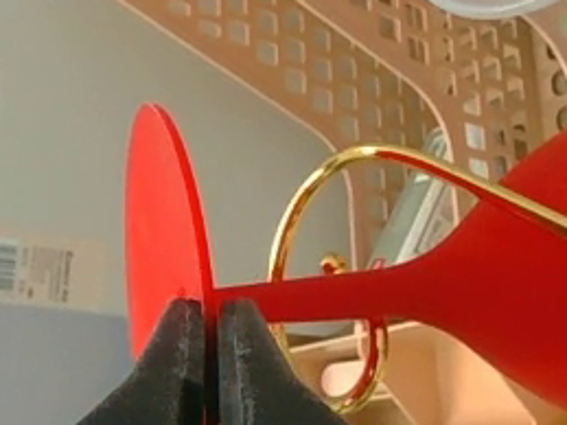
(1) Let me know the depth of the point at (421, 53). Use centimetres. A rough figure will do.
Solution: 53 cm.
(2) How far is the point at (410, 380) from me, looking through this camera (centimetres)? A rough figure will do.
Solution: 57 cm.
(3) Estimate the real-world distance between the point at (410, 380) and the point at (482, 163). Use centimetres. A rough figure will do.
Solution: 13 cm.
(4) From the point at (79, 95), how far is the point at (421, 53) (centimetres)? A rough figure will do.
Solution: 20 cm.
(5) What depth does the camera see the point at (482, 163) at (centimetres)? A rough figure will do.
Solution: 53 cm.
(6) Estimate depth: the point at (353, 222). Use centimetres. A rough figure will do.
Solution: 57 cm.
(7) Camera distance of the point at (79, 95) (centimetres)? A rough figure will do.
Solution: 55 cm.
